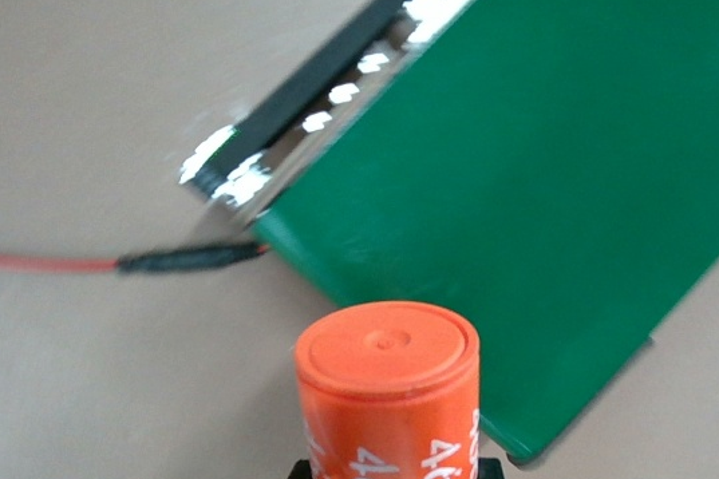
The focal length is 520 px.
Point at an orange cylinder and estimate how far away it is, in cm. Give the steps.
Location: (387, 371)
Edge pixels: (309, 453), (477, 453)
Span in the image = 477 - 309 = 168 px
Real span ≈ 4.3 cm
Depth = focal length × real span / span in the image = 520 × 4.3 / 168 = 13.3 cm
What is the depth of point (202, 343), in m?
0.247
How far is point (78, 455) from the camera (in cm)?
24.3
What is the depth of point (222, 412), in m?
0.256
